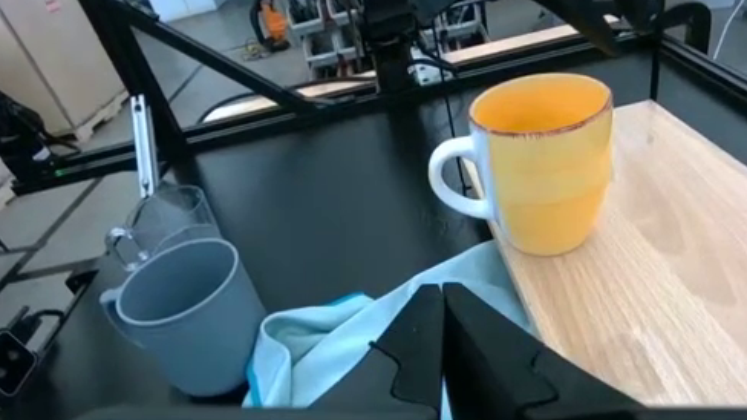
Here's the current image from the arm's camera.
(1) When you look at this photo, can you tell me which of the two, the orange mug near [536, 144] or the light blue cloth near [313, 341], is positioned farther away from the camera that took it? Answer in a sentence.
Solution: Of the orange mug near [536, 144] and the light blue cloth near [313, 341], the one with the larger depth is the light blue cloth.
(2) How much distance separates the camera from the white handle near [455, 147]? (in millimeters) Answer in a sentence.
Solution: Measured from the camera, the white handle near [455, 147] is 322 mm away.
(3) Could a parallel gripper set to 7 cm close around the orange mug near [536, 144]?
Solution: No
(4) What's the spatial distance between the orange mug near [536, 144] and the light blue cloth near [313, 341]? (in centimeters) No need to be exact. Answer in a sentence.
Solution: The straight-line distance between the orange mug near [536, 144] and the light blue cloth near [313, 341] is 21 cm.
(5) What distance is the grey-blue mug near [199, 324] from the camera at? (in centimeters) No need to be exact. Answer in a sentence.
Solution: The camera is separated from the grey-blue mug near [199, 324] by 31 cm.
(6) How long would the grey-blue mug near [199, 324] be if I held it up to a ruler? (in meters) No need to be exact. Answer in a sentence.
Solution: At its longest, the grey-blue mug near [199, 324] measures roughly 0.11 m.
